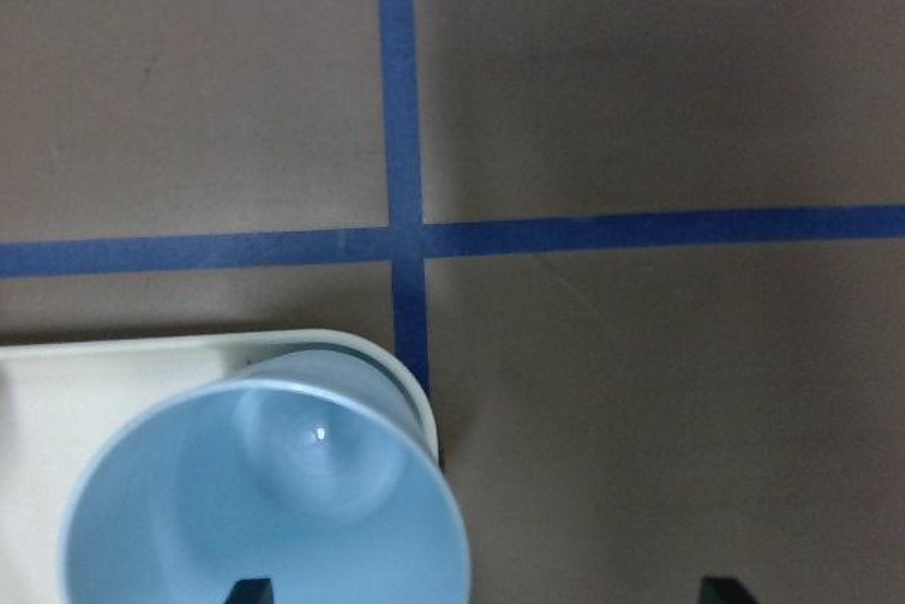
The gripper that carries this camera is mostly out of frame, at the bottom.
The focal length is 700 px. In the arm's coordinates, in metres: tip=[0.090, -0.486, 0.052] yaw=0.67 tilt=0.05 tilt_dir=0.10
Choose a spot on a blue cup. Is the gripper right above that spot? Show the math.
Blue cup: pixel (290, 471)
Going straight down, the gripper lands at: (471, 500)
Error right in the image ≈ -0.055 m
Error up in the image ≈ 0.013 m
Image right, in the arm's axes = (cos(yaw), sin(yaw)) = (cos(0.67), sin(0.67)) = (0.784, 0.621)
Image up, in the arm's axes = (-sin(yaw), cos(yaw)) = (-0.621, 0.784)
Move = error right × image right + error up × image up = -0.055 × (0.784, 0.621) + 0.013 × (-0.621, 0.784) = (-0.051, -0.024) m
Target = tip + move = (0.090, -0.486) + (-0.051, -0.024) = (0.039, -0.510) m
Distance to move = √((-0.051)² + (-0.024)²) = 0.056 m
Lined up (within 0.02 m)? 0.056 ≥ 0.02, so no
